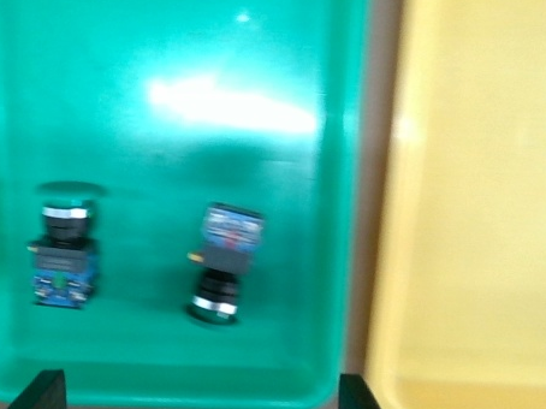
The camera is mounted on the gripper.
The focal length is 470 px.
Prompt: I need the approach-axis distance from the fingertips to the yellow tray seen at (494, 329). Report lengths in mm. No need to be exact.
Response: 163 millimeters

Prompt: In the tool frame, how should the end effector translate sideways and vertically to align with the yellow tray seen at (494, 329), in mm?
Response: right by 198 millimeters and down by 41 millimeters

